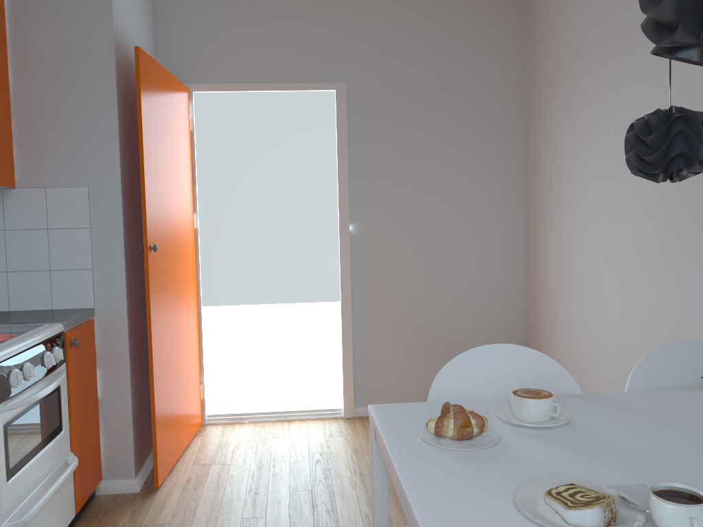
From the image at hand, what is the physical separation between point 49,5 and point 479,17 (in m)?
2.41

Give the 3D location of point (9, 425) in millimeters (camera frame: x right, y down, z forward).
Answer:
(-1021, 531, 1917)

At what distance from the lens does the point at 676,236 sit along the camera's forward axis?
7.68 ft

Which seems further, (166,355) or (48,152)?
(166,355)

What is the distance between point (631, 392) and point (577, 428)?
35 centimetres

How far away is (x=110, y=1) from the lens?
106 inches

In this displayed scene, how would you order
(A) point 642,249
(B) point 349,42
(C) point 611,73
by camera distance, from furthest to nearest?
(B) point 349,42 → (C) point 611,73 → (A) point 642,249

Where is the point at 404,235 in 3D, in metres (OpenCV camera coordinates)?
(0.44, -0.13, 3.77)

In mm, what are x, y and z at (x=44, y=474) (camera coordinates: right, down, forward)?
(-1027, 776, 2168)

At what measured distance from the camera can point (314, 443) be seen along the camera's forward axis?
11.0ft

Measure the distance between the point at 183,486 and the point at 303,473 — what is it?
1.88 ft

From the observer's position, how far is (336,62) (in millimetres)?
3679

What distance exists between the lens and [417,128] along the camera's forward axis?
374 centimetres

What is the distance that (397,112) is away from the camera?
12.2ft

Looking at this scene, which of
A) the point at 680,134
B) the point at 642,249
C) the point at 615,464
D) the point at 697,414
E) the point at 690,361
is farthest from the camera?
the point at 642,249

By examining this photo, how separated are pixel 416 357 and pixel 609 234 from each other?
145 cm

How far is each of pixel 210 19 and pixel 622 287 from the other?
8.86 ft

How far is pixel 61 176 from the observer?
272 centimetres

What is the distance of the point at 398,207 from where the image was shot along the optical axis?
3.76 m

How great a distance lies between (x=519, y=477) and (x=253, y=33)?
3.19m

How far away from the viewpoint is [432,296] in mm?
3809

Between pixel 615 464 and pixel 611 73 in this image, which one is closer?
pixel 615 464

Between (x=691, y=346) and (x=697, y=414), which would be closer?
(x=697, y=414)
